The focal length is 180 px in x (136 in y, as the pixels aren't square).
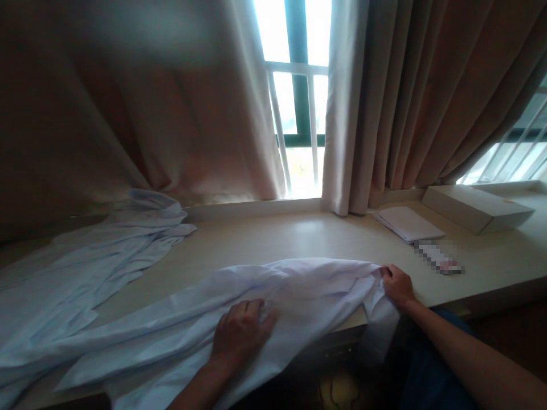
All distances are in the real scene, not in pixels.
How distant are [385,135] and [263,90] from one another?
45.4 cm

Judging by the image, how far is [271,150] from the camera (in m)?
0.75

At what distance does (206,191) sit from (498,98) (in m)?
1.27

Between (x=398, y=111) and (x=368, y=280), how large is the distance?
2.451 feet

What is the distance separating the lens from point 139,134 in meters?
0.75

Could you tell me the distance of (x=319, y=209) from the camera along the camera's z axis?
85.9 cm

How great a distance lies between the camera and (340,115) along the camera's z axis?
1.828 ft

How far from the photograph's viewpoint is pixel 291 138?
0.80 metres

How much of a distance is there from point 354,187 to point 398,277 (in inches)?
17.66

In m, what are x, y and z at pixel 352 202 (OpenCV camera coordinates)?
(0.325, -0.016, 0.707)

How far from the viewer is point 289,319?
0.40 m

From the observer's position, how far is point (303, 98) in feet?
2.21

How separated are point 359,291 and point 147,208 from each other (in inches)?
32.08

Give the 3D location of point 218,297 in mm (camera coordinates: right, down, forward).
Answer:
(-125, 299, 506)

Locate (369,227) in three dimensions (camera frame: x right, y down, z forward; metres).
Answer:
(0.397, 0.129, 0.688)

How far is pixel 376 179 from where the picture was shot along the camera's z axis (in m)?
0.65

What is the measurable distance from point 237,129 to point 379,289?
78.4 centimetres

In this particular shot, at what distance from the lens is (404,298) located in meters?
0.32
